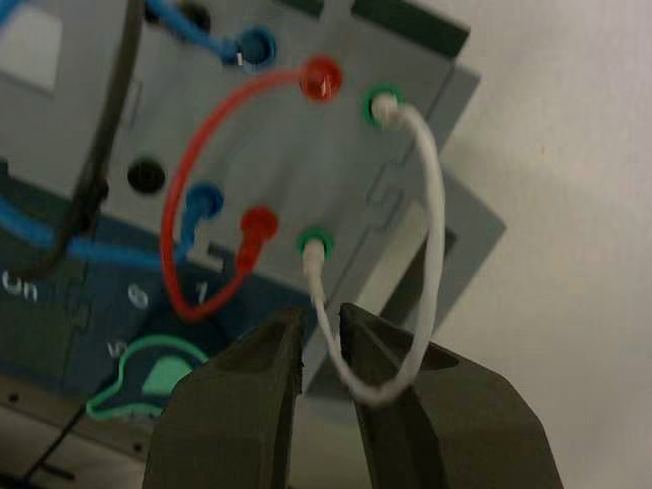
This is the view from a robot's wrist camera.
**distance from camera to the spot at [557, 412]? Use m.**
0.298 m

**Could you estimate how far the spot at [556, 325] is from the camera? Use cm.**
26.7 cm

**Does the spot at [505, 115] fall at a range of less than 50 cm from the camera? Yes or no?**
yes

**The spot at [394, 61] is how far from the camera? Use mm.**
130 mm

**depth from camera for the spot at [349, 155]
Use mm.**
142 mm

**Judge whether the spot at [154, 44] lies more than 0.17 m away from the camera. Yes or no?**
no

